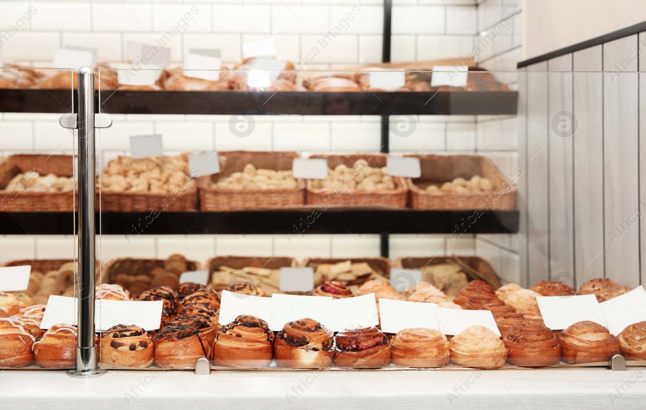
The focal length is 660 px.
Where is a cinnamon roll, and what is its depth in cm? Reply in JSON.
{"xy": [244, 344], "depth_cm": 96.7}
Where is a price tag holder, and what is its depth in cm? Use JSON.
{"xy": [569, 310], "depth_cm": 106.1}
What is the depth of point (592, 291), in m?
1.12
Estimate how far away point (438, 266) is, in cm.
122.9
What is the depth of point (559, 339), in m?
1.01
